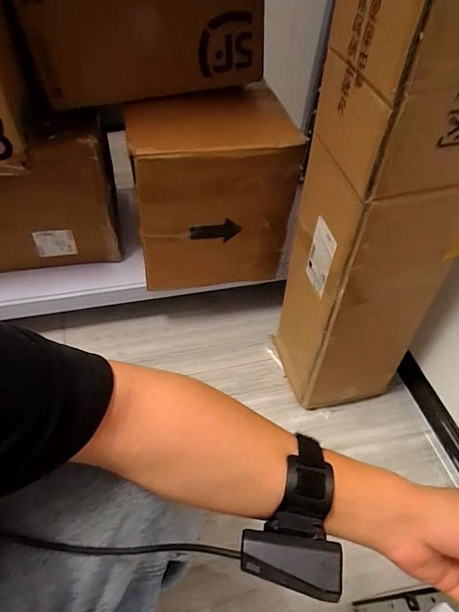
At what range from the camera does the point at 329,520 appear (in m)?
0.29

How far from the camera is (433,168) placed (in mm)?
482

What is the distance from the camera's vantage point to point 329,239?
2.049 ft

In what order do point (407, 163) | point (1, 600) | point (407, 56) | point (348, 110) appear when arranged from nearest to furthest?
point (1, 600) < point (407, 56) < point (407, 163) < point (348, 110)

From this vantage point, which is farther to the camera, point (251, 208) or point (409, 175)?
point (251, 208)

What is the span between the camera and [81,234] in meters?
0.87

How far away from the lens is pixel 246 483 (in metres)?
0.29

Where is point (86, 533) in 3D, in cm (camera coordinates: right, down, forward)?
(-11.4, 18.1, 31.8)

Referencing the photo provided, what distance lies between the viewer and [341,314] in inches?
26.14

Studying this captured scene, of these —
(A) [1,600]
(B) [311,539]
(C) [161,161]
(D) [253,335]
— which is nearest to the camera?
(B) [311,539]

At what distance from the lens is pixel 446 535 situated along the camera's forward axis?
0.28 meters

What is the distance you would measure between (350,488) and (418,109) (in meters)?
0.37

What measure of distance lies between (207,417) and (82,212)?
65.8 centimetres

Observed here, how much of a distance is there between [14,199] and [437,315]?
33.85 inches

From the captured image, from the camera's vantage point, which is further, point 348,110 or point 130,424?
point 348,110

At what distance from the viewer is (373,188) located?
1.558 feet

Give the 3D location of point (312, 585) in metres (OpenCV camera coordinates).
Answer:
(0.055, 0.185, 0.264)

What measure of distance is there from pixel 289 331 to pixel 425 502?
799 millimetres

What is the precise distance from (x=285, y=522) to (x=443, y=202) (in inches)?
17.79

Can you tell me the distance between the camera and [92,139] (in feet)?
2.38

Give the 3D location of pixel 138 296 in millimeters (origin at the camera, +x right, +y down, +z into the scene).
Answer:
(-213, -22, 937)

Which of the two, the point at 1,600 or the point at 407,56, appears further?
the point at 407,56

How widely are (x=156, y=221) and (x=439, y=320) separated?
602 mm
